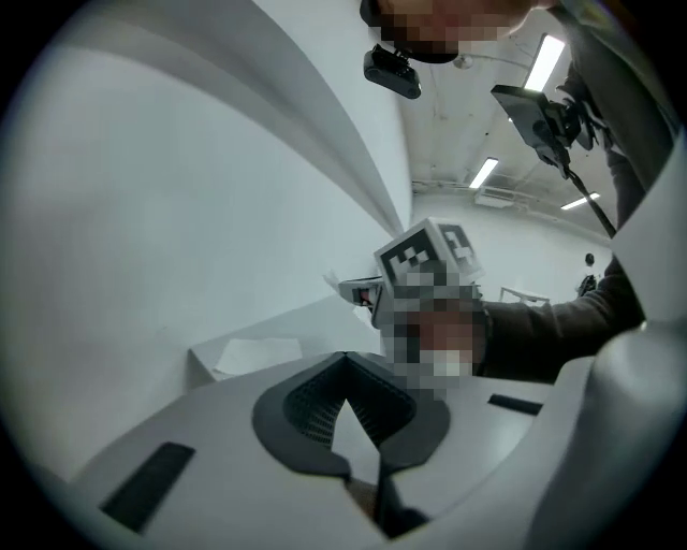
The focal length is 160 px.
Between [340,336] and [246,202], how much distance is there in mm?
457

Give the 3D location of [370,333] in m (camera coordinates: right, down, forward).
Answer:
(0.087, 0.188, 0.497)

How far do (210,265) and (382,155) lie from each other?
3.674ft

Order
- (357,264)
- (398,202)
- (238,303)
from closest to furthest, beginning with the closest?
(238,303)
(357,264)
(398,202)

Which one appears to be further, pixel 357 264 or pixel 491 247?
pixel 491 247

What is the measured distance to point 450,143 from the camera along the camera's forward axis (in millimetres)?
2135

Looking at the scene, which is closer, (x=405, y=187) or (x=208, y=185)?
(x=208, y=185)

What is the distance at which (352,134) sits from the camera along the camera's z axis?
1.815 feet

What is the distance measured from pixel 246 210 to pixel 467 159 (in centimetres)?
408.9

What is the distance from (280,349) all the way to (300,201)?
0.497 meters

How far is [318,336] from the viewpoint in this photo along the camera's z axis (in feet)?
1.442

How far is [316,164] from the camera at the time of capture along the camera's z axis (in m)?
0.599

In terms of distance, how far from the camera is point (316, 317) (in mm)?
567

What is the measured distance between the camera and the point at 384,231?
6.327 feet

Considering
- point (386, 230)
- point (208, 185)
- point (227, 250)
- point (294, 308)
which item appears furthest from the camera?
point (386, 230)

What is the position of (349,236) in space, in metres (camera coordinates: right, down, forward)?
(0.036, -0.242, 1.007)

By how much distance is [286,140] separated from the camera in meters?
0.433

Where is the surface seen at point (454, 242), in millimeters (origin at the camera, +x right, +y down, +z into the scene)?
(92, -27, 118)

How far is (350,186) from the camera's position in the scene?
2.994 ft

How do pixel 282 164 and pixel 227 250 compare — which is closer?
pixel 227 250

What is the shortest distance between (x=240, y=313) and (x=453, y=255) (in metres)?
0.489

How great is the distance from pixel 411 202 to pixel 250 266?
441.9cm

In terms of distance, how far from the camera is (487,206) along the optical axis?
339.6 cm
